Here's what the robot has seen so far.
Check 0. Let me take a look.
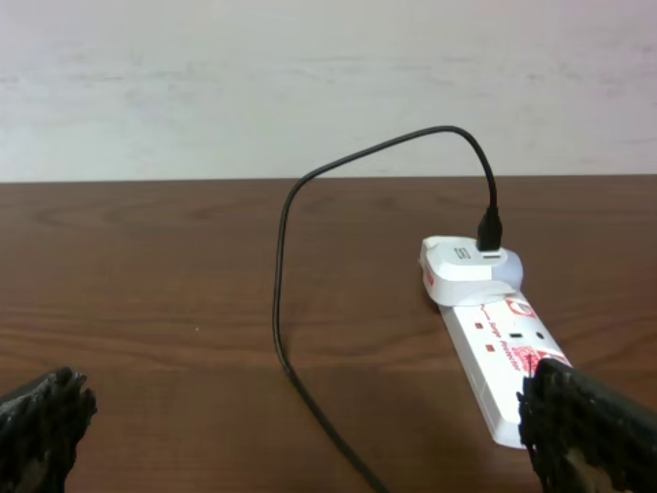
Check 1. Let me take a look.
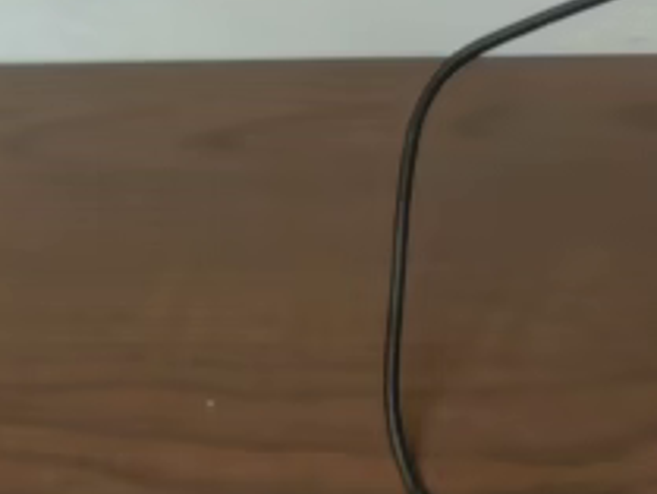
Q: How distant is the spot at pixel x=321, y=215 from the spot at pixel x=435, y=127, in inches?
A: 3.8
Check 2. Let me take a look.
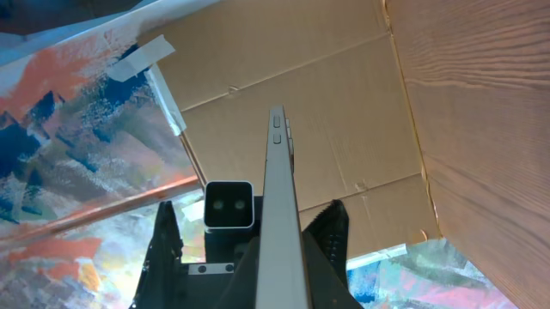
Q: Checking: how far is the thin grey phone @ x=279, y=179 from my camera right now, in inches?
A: 3.9
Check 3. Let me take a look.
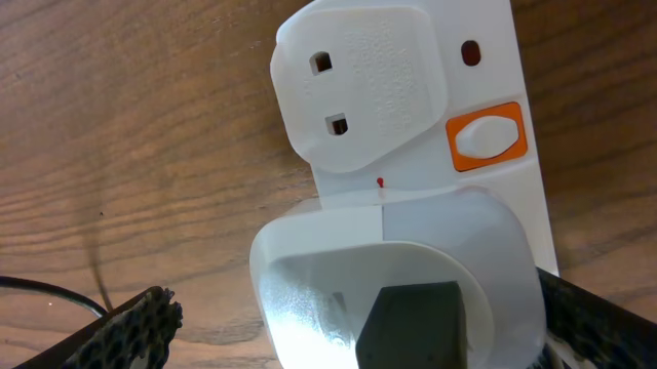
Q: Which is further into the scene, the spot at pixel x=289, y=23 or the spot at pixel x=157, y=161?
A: spot at pixel x=157, y=161
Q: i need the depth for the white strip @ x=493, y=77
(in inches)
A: 3.6
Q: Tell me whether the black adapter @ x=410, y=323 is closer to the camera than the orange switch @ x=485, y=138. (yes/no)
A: yes
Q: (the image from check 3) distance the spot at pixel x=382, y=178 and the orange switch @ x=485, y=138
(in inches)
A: 1.2
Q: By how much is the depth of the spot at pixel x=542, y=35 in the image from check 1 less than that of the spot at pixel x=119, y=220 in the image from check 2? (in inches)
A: 9.8
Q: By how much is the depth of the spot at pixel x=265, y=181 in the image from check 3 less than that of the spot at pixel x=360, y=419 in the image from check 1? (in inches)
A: 8.2
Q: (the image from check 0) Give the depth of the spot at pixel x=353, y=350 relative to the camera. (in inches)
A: 13.1
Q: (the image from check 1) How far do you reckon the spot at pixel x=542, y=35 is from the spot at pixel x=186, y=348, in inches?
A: 12.3
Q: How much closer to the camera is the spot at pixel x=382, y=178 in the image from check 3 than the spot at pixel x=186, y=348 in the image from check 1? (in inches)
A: 11.6
